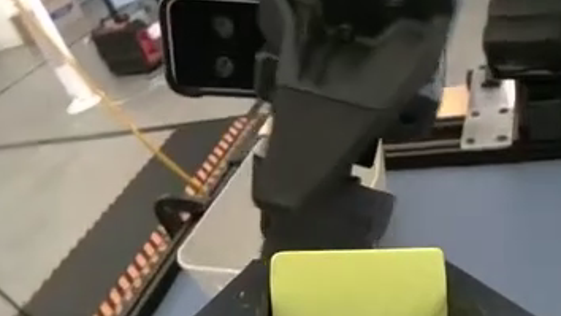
what depth is the spot at pixel x=519, y=43 at
Use m. No need to be exact.
0.4
Checking: how far is the yellow-green block at x=358, y=292 from the spot at pixel x=192, y=116 in m? No need to be exact.
3.1
How far would I have to move to get from the spot at pixel x=7, y=154 to the spot at pixel x=184, y=127 in a straight line in m? No need to be exact.
1.5
Which has the larger depth value, the yellow-green block at x=358, y=292 or the spot at pixel x=184, y=127?
spot at pixel x=184, y=127
How far into the scene is the spot at pixel x=97, y=153, counting from the camera in m? No need to be exact.
3.1
The spot at pixel x=192, y=116 vs the spot at pixel x=7, y=154, which is nearer the lens?
spot at pixel x=192, y=116
Measure the spot at pixel x=519, y=43 to the spot at pixel x=143, y=180, straight line. Use m. No need to be exact.
2.4
the camera and the spot at pixel x=105, y=2 less than 3 metres apart? (yes/no)
no
